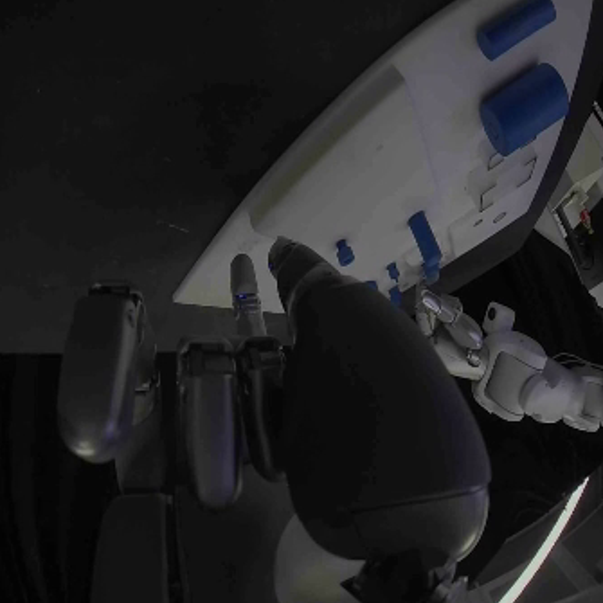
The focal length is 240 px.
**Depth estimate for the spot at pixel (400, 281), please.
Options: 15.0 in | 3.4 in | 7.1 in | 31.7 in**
15.0 in

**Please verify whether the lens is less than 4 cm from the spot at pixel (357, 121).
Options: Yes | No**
No

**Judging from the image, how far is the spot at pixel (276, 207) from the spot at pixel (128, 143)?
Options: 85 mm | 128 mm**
85 mm

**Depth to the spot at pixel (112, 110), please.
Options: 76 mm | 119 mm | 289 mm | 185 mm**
76 mm

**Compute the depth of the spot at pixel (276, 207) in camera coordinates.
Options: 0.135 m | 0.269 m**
0.135 m

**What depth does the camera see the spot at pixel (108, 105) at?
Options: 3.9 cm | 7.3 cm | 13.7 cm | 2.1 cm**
7.3 cm

